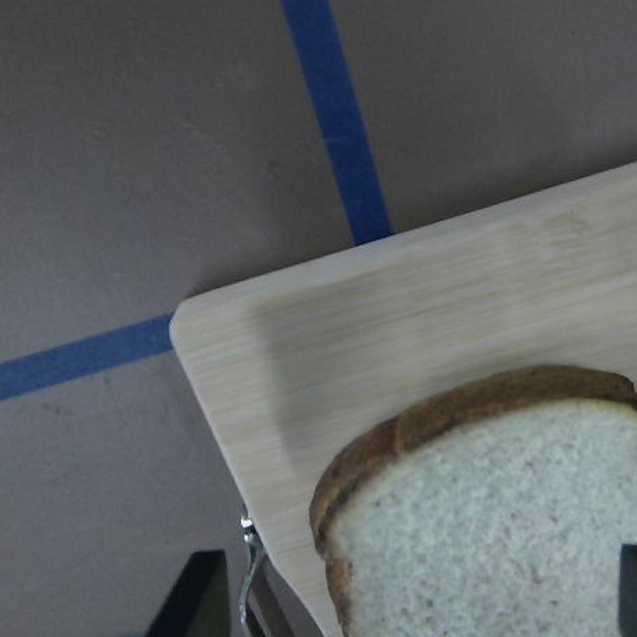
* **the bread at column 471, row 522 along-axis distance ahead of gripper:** 0.8 cm
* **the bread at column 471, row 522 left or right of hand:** right
